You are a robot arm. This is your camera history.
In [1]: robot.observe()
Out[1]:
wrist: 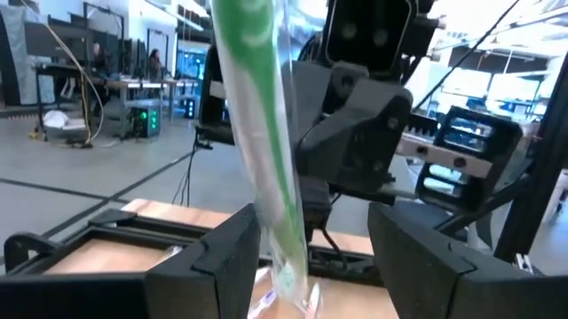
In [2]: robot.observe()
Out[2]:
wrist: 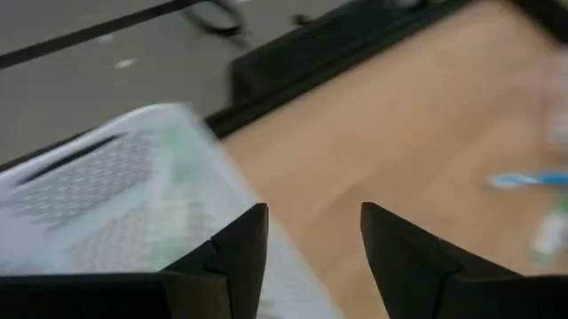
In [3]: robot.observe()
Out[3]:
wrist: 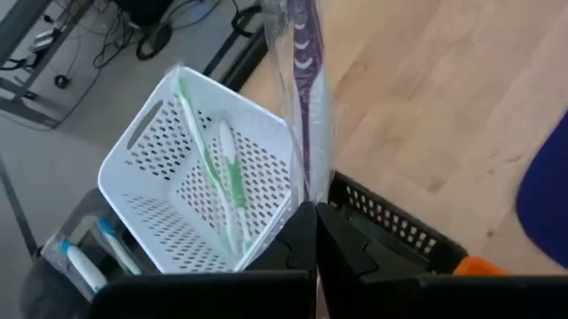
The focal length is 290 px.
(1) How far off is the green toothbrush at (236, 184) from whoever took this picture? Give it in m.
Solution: 0.30
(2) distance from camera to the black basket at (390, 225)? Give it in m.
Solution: 0.23
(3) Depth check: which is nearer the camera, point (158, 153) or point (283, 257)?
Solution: point (283, 257)
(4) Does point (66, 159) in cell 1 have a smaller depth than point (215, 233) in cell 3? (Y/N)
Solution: N
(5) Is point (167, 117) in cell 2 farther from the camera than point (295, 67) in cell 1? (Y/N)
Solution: Y
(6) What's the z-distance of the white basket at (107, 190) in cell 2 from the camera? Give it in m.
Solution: 0.22
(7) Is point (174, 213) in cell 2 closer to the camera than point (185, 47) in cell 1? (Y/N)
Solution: Y
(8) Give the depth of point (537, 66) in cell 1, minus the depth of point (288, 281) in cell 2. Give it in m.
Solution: 4.07
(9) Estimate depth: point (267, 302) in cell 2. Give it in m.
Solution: 0.23
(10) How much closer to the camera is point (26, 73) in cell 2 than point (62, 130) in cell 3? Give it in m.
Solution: 0.98
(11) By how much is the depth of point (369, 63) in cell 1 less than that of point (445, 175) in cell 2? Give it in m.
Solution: 0.13
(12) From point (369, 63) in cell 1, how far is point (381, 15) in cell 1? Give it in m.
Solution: 0.03
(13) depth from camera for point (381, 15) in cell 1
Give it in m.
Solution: 0.16
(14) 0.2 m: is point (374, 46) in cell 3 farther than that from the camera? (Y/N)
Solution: Y
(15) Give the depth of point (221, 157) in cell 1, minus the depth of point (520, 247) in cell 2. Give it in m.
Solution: 3.91
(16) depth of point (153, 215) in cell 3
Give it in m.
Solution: 0.29
